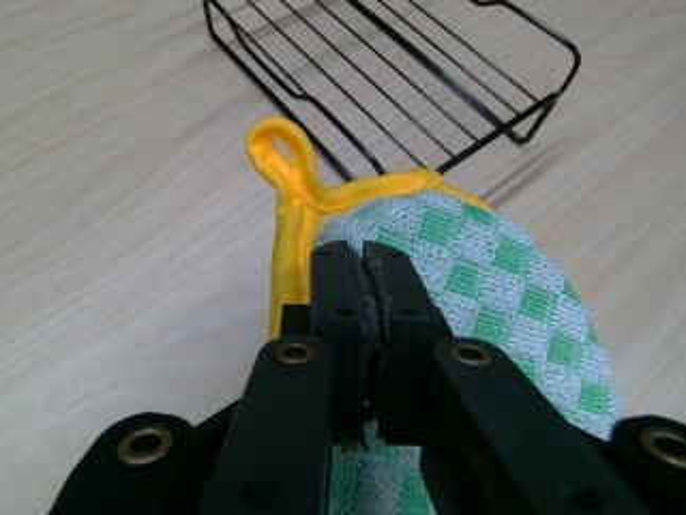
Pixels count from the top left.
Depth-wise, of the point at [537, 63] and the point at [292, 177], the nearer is the point at [292, 177].
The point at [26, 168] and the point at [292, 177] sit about 202 mm from each other.
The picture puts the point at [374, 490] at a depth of 96 mm.
